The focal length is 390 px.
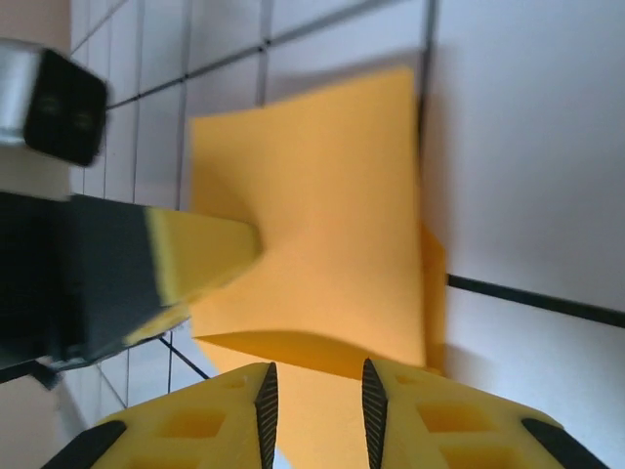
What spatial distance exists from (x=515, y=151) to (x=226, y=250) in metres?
0.101

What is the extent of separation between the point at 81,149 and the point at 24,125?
0.028 metres

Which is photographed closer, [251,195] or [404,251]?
[404,251]

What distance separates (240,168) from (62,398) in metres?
0.671

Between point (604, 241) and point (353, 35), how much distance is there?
0.386 ft

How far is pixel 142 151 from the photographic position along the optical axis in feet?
1.119

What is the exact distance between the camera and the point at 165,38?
30.1 cm

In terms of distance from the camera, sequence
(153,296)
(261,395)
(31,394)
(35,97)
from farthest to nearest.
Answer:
(31,394) > (35,97) > (153,296) > (261,395)

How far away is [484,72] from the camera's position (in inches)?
4.61

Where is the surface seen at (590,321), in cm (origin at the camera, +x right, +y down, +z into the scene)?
(7.1, 2.1, 9.8)

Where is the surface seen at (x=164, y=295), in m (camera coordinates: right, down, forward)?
(-0.050, 0.019, 0.130)

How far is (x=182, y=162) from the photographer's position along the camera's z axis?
0.279 metres

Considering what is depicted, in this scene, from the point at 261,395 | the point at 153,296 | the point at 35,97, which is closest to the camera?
the point at 261,395

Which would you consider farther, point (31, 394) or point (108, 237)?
point (31, 394)

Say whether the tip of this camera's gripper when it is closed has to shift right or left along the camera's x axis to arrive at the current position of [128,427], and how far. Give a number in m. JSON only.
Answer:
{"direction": "left", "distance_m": 0.032}

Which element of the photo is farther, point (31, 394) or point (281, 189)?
point (31, 394)

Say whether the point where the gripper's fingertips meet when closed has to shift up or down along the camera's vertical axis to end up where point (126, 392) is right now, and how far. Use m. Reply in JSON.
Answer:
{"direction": "down", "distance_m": 0.120}

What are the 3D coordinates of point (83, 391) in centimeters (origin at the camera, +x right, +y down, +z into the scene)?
(-31.5, 21.0, 52.6)

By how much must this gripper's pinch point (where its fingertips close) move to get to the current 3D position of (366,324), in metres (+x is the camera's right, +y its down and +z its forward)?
(0.018, -0.003, 0.046)

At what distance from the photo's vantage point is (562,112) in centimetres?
10.2

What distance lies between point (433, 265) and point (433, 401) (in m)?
0.067

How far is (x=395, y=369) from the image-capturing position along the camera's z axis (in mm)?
82

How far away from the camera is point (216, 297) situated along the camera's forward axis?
0.534ft

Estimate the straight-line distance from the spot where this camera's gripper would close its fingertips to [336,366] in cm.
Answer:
5.0

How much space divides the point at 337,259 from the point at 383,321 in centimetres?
2.8

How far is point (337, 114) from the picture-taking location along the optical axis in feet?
0.465

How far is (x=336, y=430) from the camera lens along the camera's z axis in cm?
14.7
